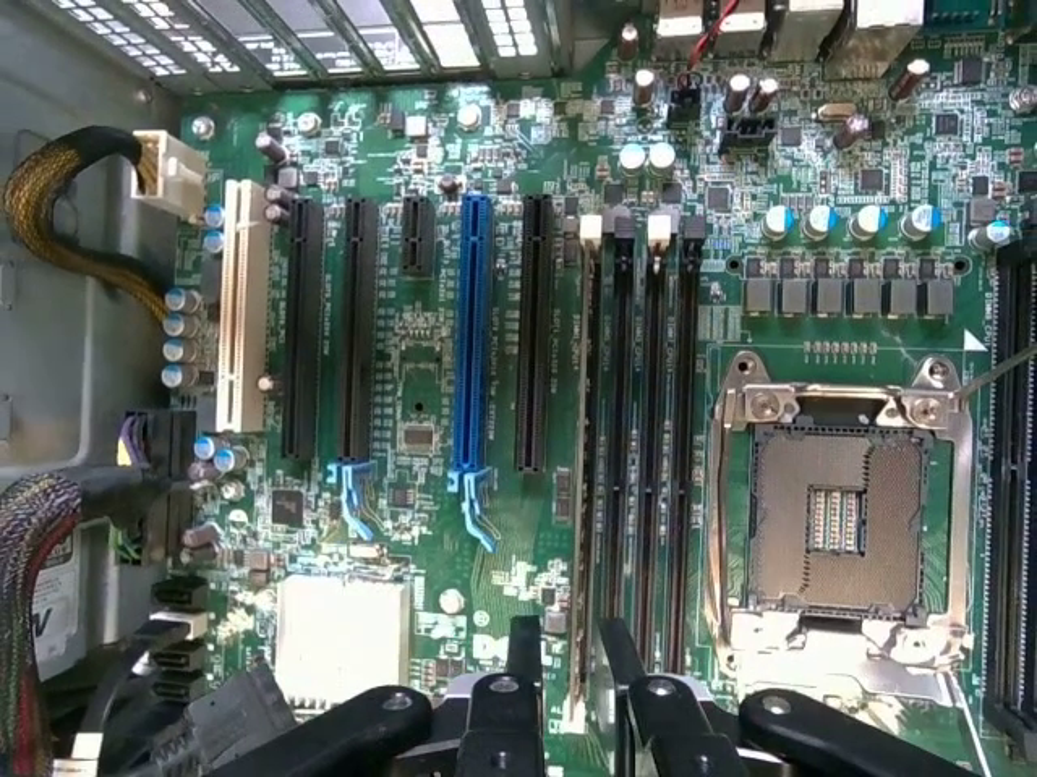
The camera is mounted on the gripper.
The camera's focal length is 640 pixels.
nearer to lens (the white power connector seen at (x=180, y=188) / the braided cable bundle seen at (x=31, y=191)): braided cable bundle
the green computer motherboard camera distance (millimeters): 212
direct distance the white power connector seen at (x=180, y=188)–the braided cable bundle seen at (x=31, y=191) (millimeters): 57
